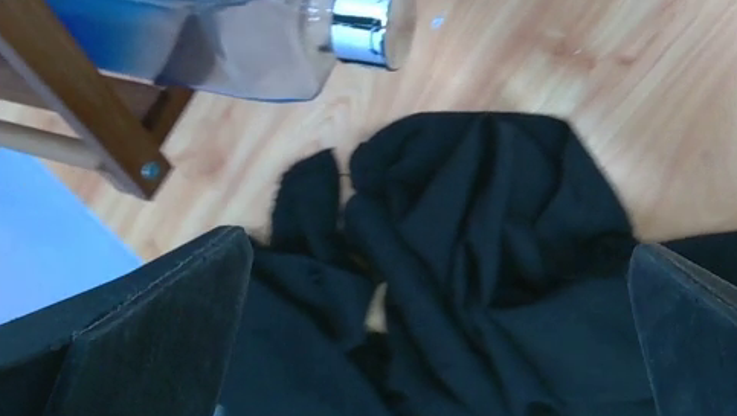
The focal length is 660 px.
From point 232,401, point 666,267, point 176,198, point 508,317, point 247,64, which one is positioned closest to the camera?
point 666,267

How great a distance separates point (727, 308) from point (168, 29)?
0.224m

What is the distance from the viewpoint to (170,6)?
0.247 metres

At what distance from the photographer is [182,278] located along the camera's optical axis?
4.66 inches

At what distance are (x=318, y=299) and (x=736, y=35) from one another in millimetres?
295

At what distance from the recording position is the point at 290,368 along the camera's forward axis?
1.438 feet

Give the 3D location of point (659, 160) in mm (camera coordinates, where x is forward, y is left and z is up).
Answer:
(353, -164, 26)

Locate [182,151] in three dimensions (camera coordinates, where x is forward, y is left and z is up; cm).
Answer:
(48.4, 13.1, 4.1)

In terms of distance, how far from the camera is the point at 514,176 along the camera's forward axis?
1.171ft

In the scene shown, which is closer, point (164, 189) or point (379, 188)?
point (379, 188)

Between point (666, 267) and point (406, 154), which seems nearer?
point (666, 267)

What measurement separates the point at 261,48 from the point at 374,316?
22.5 centimetres

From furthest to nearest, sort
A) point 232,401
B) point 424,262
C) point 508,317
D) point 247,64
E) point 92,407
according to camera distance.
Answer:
point 232,401, point 424,262, point 508,317, point 247,64, point 92,407

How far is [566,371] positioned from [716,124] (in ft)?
0.508

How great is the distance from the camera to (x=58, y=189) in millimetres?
546

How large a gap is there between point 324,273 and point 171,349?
310mm

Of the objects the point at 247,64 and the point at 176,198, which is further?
the point at 176,198

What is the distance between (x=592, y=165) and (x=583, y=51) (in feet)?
0.212

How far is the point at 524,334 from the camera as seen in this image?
0.344 metres

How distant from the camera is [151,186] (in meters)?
0.297

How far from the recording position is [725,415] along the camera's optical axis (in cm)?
9.5

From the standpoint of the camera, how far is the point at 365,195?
15.75 inches

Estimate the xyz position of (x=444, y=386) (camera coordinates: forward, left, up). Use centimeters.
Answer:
(39.0, -4.6, -10.4)
